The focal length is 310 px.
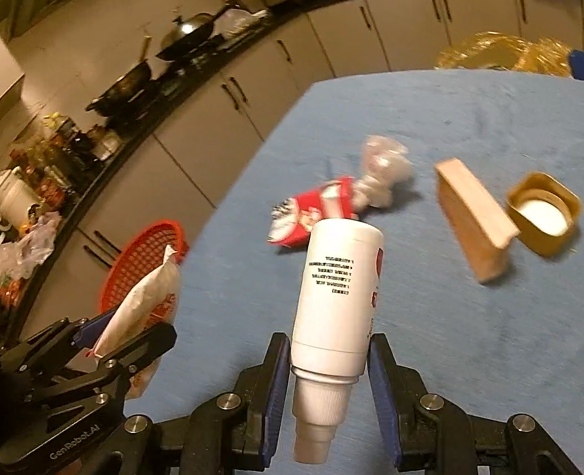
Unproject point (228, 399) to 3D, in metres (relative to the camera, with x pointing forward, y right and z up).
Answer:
(0.076, -0.018, -0.043)

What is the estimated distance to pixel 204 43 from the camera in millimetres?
1241

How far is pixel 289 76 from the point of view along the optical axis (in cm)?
141.6

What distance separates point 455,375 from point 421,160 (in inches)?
9.71

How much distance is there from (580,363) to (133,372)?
304mm

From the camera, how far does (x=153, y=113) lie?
94.5 cm

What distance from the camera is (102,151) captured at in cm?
87.1

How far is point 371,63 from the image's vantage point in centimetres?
152.8

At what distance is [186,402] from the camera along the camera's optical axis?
0.273m

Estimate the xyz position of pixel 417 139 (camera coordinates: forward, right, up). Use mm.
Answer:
(365, 159, 130)

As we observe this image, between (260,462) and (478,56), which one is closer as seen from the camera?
(260,462)

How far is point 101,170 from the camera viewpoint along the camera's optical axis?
826 millimetres

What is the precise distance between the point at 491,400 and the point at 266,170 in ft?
1.332

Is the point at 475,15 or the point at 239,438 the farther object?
the point at 475,15

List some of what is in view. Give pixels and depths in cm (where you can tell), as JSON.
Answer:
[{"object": "gold square lid", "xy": [542, 214], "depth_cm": 22.0}, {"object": "bench", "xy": [560, 316], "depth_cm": 17.0}, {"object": "scrunched clear plastic wad", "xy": [381, 172]}, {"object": "tan cardboard box", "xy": [473, 225], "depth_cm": 21.9}, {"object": "crumpled red-and-white wrapper", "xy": [303, 217], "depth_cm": 31.8}]

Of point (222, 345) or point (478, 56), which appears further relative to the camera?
point (478, 56)

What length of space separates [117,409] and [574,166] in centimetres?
44.9

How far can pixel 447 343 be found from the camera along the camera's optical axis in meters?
0.206
